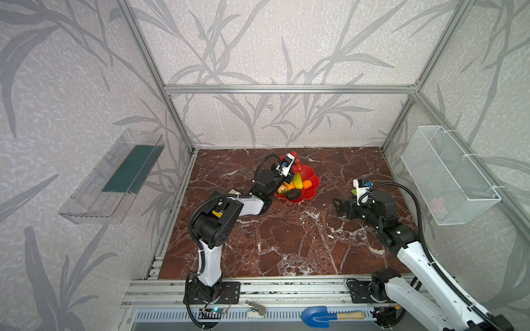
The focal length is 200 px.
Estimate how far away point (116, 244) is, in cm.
71.6
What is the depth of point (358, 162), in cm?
118.0
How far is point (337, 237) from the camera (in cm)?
89.6
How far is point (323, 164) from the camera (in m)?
1.161
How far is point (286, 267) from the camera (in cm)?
81.6
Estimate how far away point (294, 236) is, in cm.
90.0
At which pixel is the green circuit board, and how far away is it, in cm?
(216, 313), 72.8 cm
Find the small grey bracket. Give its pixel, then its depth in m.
(255, 310), 0.717 m
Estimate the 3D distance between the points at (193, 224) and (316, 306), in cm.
54.4
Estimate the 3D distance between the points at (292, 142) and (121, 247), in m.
0.944
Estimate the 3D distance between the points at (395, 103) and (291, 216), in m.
0.793
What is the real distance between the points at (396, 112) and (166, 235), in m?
1.305
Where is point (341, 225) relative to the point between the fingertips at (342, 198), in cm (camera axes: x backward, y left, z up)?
-12.4, -3.6, -14.5
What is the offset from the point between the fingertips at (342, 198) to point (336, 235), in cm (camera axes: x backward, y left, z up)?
-9.4, -0.1, -17.9
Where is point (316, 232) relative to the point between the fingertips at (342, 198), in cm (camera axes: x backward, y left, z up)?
-10.5, 8.5, -17.0
